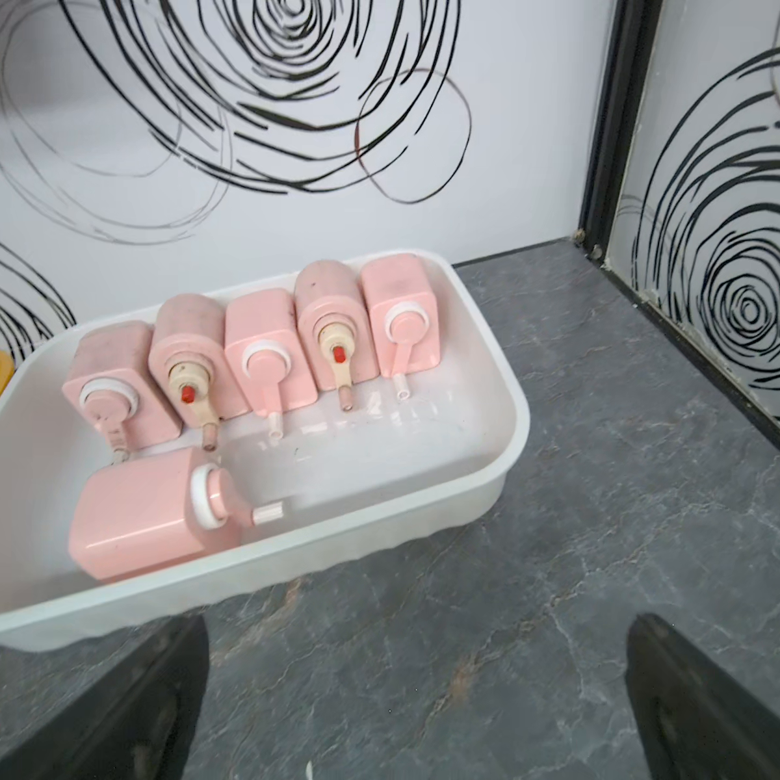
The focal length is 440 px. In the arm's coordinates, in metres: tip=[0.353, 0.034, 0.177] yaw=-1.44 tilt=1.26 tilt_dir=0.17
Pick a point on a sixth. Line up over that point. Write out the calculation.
Sixth: at (136, 514)
Going straight down, the gripper lands at: (464, 763)
Offset right in the image ~ -0.162 m
Offset up in the image ~ 0.088 m
Image right, in the arm's axes = (cos(yaw), sin(yaw)) = (cos(-1.44), sin(-1.44)) = (0.130, -0.991)
Image up, in the arm's axes = (-sin(yaw), cos(yaw)) = (0.991, 0.130)
Move = offset right * image right + offset up * image up = -0.162 * (0.130, -0.991) + 0.088 * (0.991, 0.130) = (0.066, 0.172) m
Target = tip + move = (0.353, 0.034) + (0.066, 0.172) = (0.419, 0.206) m
Distance to move = sqrt(0.066**2 + 0.172**2) = 0.184 m
Already lined up (within 0.02 m)? 0.184 >= 0.02, so no
